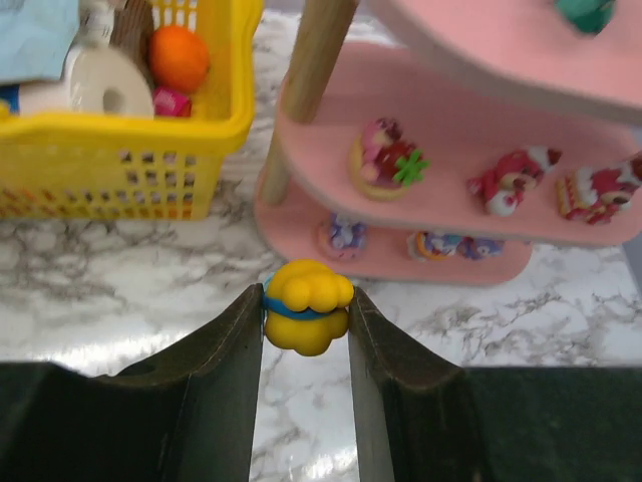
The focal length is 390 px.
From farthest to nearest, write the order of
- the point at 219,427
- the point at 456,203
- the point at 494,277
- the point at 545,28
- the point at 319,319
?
the point at 494,277, the point at 456,203, the point at 545,28, the point at 319,319, the point at 219,427

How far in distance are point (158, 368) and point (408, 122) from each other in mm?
321

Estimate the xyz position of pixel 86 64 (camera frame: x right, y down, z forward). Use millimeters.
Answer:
(-206, -157, 337)

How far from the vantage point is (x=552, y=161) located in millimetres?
294

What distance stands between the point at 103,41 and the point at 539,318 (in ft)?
2.090

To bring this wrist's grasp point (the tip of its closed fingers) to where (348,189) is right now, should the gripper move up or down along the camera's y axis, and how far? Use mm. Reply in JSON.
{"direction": "up", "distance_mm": 63}

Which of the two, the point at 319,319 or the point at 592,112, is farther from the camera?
the point at 592,112

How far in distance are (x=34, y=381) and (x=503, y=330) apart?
57.5 centimetres

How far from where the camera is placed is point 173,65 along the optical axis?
450 millimetres

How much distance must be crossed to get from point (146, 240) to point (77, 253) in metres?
0.072

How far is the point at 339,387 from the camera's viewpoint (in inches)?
17.88

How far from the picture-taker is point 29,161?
0.914 feet

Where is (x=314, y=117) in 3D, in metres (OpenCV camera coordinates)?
(-0.008, -0.105, 0.323)

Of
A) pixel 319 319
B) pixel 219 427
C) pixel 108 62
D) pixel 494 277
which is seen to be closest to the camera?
pixel 219 427

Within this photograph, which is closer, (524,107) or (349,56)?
(349,56)

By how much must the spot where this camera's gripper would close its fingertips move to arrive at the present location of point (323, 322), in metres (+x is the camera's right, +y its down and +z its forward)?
(0.006, 0.006, -0.021)

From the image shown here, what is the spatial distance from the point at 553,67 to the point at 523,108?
25.0cm

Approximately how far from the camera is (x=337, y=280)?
12.8 cm

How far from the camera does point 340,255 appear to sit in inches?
17.90

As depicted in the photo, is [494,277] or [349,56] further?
[494,277]

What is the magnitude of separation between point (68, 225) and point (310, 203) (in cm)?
27.3

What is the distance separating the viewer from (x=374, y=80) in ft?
1.150

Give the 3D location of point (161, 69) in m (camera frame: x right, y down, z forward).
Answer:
(-0.189, -0.204, 0.453)

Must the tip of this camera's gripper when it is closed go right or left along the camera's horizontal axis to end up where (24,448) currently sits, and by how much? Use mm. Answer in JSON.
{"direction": "left", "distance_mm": 20}

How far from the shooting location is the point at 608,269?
2.019 ft

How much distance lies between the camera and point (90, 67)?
34.1 centimetres

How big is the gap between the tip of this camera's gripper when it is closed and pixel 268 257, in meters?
0.335
